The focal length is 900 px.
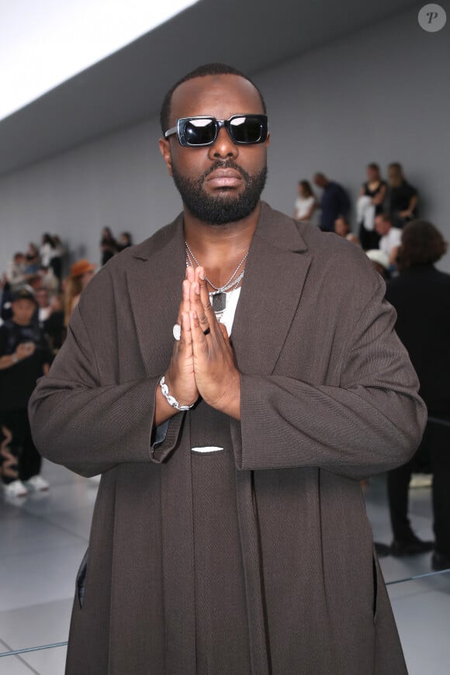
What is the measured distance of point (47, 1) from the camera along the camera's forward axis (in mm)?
10227

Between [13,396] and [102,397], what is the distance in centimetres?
422

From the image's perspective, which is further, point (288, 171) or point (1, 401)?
point (288, 171)

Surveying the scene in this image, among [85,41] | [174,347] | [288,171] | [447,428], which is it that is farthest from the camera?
[288,171]

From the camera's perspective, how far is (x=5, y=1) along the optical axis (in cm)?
968

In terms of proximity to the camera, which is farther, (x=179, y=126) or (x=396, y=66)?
(x=396, y=66)

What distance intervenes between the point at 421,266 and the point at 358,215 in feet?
27.4

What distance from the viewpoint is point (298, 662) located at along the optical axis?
1676 mm

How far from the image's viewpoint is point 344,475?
170cm

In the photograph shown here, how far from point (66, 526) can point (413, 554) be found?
193 cm

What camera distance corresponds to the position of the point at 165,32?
12836 millimetres

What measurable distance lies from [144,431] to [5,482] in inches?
182

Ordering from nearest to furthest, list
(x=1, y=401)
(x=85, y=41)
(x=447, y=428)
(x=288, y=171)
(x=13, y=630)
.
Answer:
(x=13, y=630), (x=447, y=428), (x=1, y=401), (x=85, y=41), (x=288, y=171)

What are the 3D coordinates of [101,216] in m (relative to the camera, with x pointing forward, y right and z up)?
(21.86, -3.00, 2.92)

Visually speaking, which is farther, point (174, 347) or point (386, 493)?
point (386, 493)

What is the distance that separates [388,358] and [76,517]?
156 inches

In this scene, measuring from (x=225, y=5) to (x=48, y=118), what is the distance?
25.8ft

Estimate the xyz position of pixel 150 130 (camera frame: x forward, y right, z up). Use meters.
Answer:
(19.25, -1.60, 4.41)

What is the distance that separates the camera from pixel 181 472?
1697mm

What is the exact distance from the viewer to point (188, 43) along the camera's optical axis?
13531 millimetres

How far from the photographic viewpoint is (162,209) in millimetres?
19000

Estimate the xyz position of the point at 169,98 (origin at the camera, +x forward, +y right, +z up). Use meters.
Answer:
(1.85, -0.11, 0.49)

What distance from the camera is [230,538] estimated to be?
169 cm
